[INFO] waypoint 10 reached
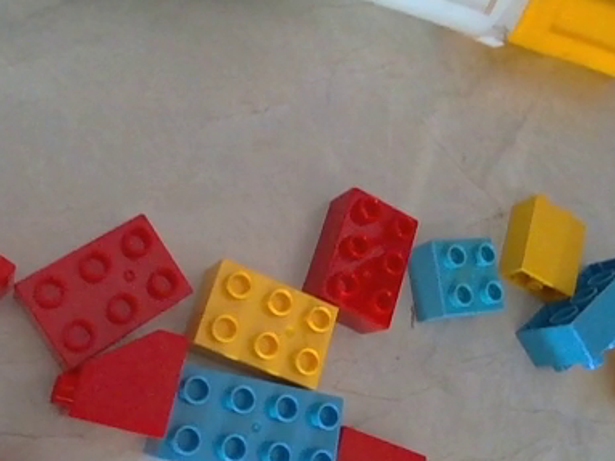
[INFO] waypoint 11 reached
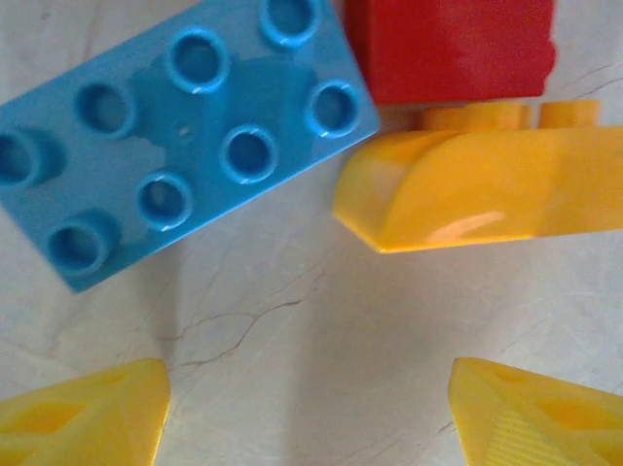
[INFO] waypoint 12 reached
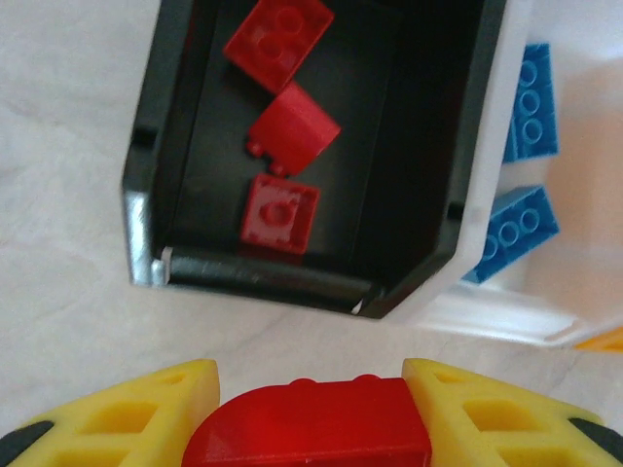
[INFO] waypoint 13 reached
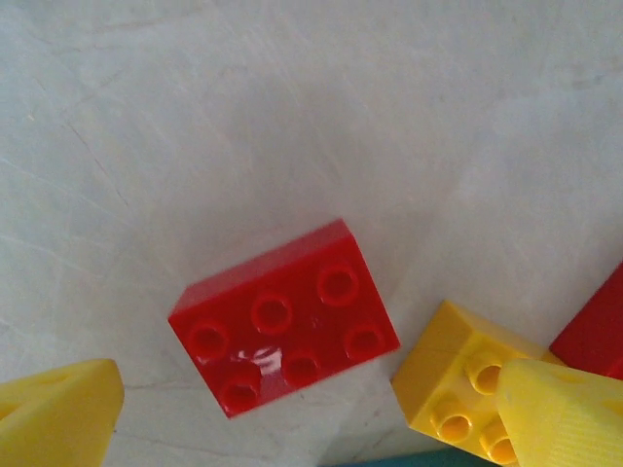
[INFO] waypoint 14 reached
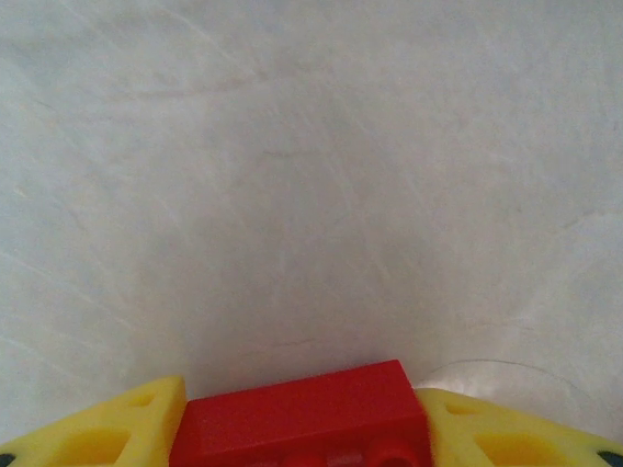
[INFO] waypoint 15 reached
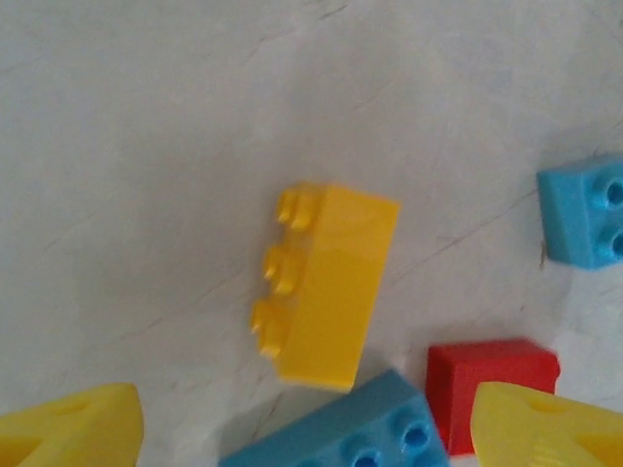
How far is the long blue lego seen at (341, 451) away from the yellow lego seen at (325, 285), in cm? 5.2 centimetres
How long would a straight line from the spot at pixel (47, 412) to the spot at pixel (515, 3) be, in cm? 16.5 centimetres
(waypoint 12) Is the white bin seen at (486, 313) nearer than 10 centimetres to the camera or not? No
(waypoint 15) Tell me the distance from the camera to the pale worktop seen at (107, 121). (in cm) 12.3 centimetres
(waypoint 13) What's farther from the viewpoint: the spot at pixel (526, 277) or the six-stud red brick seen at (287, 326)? The spot at pixel (526, 277)
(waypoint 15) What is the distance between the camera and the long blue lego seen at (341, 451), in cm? 13.1 centimetres
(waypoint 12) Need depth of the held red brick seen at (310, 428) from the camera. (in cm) 7.0 centimetres
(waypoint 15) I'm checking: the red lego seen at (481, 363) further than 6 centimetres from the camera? Yes
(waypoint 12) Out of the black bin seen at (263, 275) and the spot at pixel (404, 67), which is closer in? The black bin seen at (263, 275)
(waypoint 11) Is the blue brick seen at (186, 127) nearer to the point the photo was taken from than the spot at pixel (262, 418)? Yes
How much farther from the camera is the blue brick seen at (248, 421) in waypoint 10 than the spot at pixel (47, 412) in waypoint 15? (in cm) 13.1 centimetres
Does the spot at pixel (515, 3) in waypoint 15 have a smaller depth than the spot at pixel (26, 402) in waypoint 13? No
